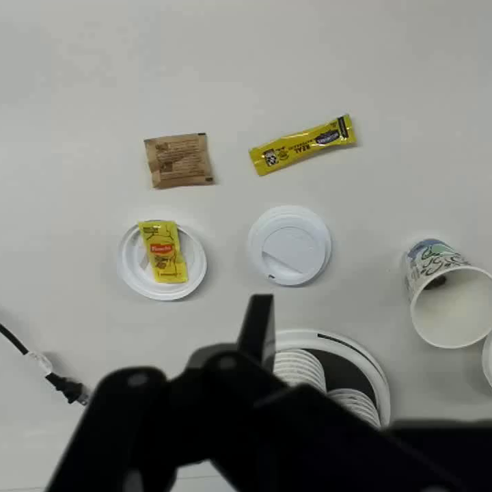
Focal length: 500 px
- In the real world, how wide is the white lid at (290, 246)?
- ~9.0 cm
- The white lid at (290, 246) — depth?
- ~53.7 cm
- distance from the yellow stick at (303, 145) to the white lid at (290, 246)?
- ~10.7 cm
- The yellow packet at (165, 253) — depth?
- ~53.8 cm
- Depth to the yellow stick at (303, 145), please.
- ~51.5 cm
